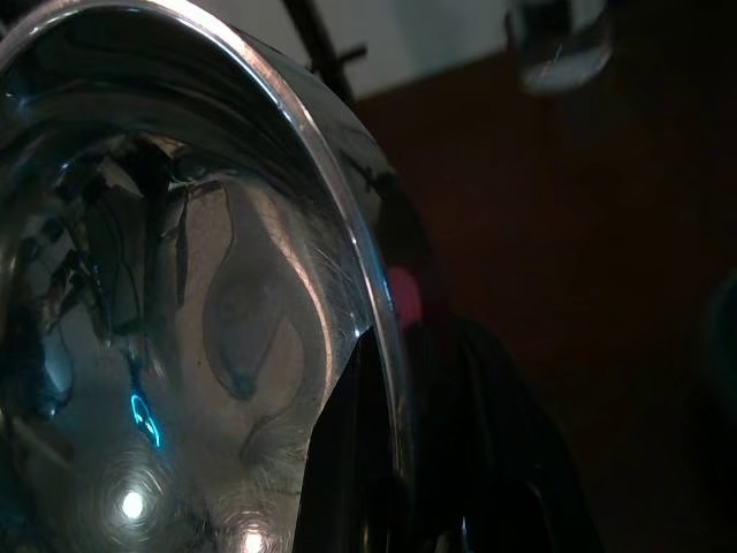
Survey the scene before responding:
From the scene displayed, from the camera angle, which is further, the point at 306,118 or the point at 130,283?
the point at 130,283

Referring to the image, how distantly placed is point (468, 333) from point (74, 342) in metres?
0.145

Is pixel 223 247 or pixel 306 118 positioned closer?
pixel 306 118

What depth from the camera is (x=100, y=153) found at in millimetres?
141

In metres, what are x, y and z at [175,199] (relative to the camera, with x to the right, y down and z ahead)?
(-0.057, -0.021, 0.138)

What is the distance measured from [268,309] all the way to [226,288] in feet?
0.053

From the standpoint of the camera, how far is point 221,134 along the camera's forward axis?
11.6 centimetres

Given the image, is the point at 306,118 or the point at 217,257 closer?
the point at 306,118

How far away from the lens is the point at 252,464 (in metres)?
0.135

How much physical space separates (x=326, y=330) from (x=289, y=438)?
0.037 meters

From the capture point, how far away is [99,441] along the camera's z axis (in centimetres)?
15.7

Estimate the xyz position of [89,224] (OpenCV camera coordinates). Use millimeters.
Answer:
(-91, -15, 152)

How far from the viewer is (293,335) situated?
0.414ft

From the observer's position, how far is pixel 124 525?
0.148 metres

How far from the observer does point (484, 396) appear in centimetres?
7.0

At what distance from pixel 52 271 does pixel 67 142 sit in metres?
0.047

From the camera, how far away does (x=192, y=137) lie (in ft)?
0.408

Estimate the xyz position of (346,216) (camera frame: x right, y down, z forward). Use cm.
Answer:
(-0.3, -0.8, 6.6)

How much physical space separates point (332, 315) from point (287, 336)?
19 mm

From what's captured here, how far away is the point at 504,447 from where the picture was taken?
0.065 m
